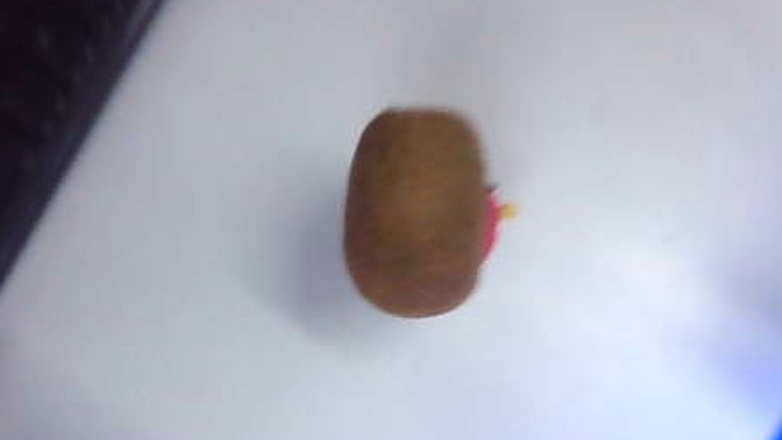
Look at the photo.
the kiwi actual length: 0.07 m
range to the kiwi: 0.25 m
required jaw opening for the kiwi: 0.04 m
